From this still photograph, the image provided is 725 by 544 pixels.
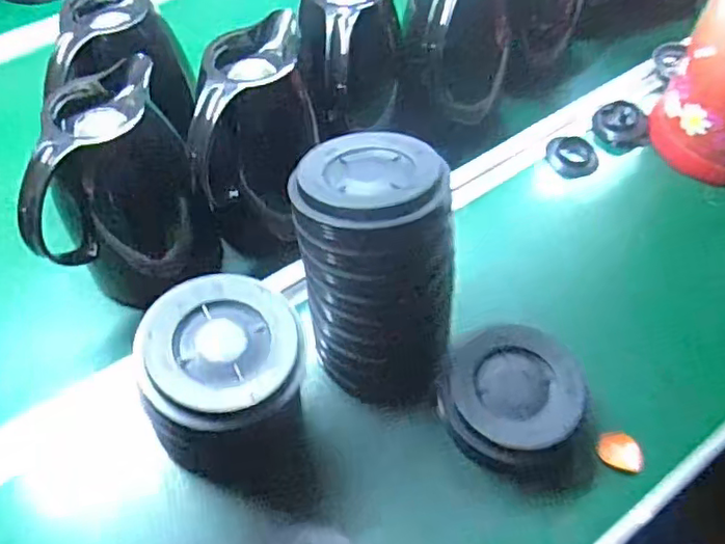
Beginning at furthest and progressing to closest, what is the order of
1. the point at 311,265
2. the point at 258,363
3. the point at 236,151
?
1. the point at 236,151
2. the point at 311,265
3. the point at 258,363

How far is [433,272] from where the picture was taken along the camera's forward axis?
509 mm

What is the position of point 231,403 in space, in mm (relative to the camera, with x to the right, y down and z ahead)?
(-90, 90, 436)

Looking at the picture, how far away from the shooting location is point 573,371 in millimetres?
535

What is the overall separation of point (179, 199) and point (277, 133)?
0.354 ft

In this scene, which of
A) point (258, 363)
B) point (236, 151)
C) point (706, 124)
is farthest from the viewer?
point (706, 124)

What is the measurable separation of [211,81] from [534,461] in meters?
0.409

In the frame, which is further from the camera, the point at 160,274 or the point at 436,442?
the point at 160,274

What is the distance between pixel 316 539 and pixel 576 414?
0.748ft

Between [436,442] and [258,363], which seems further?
[436,442]

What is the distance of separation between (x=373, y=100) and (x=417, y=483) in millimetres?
392

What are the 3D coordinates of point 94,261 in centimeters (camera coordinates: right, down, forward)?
(-23.8, -1.0, 56.1)

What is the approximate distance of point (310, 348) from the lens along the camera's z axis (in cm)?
56.3

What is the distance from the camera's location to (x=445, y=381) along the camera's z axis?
53.1 centimetres

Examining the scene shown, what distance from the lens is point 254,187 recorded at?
59.3 centimetres

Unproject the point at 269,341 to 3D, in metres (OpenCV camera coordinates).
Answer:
(-0.068, 0.051, 0.464)

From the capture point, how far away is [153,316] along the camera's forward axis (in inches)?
18.32

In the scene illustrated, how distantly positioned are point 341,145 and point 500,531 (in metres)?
0.335

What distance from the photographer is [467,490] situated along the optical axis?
51.7cm

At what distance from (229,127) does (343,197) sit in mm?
153

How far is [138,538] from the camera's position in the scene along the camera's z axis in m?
0.507

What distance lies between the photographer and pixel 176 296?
0.480 metres

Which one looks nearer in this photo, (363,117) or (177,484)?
(177,484)
